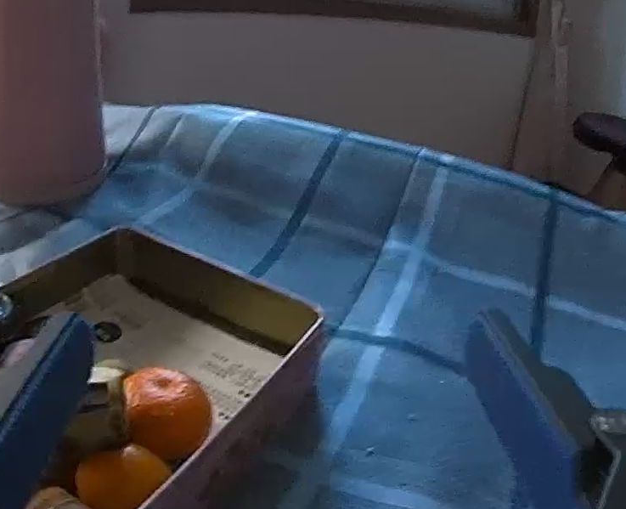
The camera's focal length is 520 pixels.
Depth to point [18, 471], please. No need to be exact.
Roughly 7cm
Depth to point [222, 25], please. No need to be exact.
Roughly 122cm
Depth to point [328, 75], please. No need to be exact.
Roughly 152cm
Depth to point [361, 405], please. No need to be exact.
Roughly 28cm
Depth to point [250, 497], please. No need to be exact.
Roughly 22cm
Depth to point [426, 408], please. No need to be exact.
Roughly 27cm
